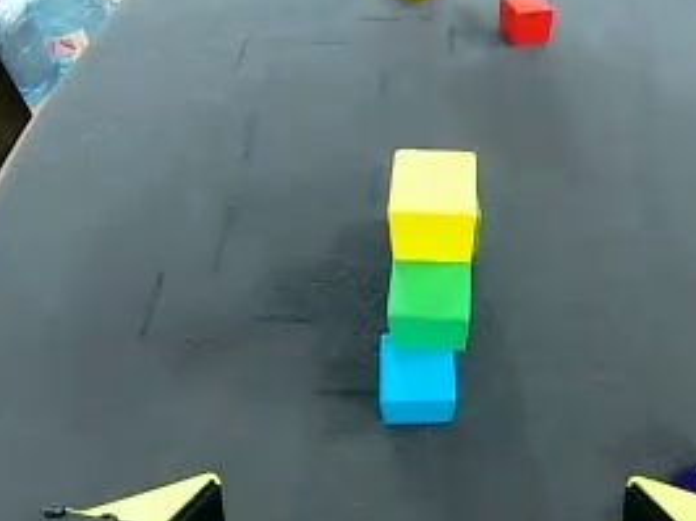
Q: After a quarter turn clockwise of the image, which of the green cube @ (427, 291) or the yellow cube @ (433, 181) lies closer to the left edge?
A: the green cube
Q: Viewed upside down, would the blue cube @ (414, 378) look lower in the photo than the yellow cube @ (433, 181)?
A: no
